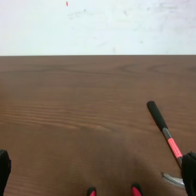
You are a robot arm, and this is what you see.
Please find the distance between the hammer at [166, 138] and the gripper's fingertips. Give it in cm. Answer: 23.7 centimetres
